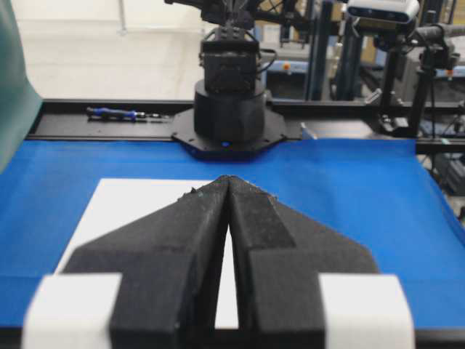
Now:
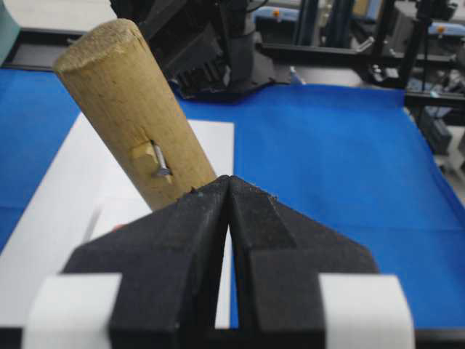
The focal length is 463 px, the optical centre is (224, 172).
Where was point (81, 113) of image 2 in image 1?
[102, 178]
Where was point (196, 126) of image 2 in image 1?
hidden
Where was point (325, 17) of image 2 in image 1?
[334, 68]
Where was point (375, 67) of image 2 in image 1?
[384, 117]
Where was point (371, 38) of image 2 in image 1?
[379, 90]
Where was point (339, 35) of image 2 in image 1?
[349, 84]
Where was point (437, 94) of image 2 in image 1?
[448, 141]
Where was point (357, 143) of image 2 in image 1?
[371, 195]
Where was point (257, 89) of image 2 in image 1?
[269, 147]
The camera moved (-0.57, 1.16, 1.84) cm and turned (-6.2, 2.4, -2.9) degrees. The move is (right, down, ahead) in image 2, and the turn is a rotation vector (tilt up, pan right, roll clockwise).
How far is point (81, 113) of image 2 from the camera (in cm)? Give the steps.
In image 1: (102, 178)
Lens distortion: small
With the camera's turn undone = (102, 178) rotated by (6.2, -2.4, 2.9) degrees = (81, 121)
Parallax in y = 121 - 113 = 8 px, too small to triangulate
Estimated depth ~ 67.4 cm
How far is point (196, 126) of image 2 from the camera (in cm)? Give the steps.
In image 1: hidden, so can't triangulate
Estimated depth ~ 66.4 cm
